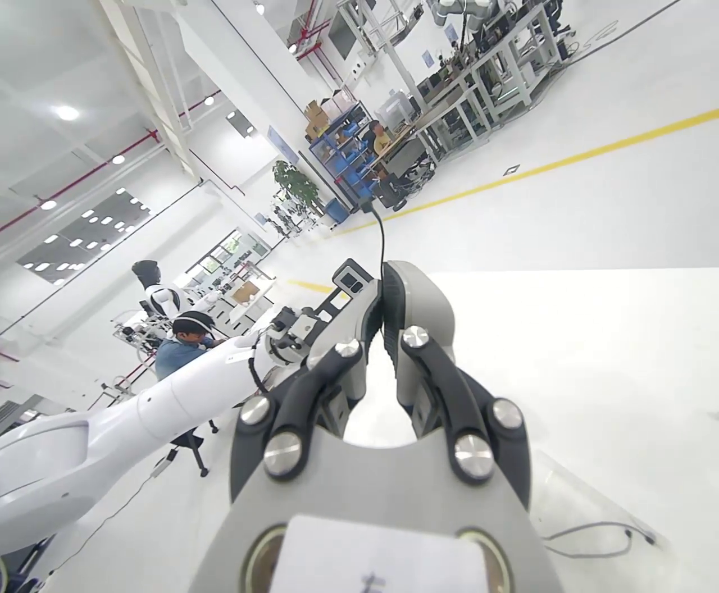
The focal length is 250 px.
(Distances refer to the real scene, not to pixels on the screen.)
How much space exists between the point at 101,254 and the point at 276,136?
4.200 m

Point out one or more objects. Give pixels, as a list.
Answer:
- thin grey cable (599, 524)
- black zip tie (381, 241)

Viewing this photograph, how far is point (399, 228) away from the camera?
324.6 cm

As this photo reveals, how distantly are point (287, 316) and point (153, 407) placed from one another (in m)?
0.277

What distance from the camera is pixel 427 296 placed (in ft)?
0.341

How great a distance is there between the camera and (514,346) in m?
0.388

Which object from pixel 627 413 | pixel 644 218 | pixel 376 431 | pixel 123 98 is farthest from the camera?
pixel 123 98

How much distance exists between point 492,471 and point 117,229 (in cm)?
762.4

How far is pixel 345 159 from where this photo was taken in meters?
4.942

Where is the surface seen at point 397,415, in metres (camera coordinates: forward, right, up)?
(0.428, 0.029, -0.237)

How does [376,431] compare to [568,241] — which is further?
[568,241]

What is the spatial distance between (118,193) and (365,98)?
553.2 cm

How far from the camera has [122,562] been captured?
1.893 m

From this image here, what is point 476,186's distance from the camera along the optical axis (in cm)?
262.0

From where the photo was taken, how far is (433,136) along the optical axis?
13.030 ft

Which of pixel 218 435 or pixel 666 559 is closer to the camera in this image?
pixel 666 559

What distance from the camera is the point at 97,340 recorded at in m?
4.599

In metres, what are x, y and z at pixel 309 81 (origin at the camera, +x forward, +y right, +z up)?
(5.009, -1.427, 3.937)
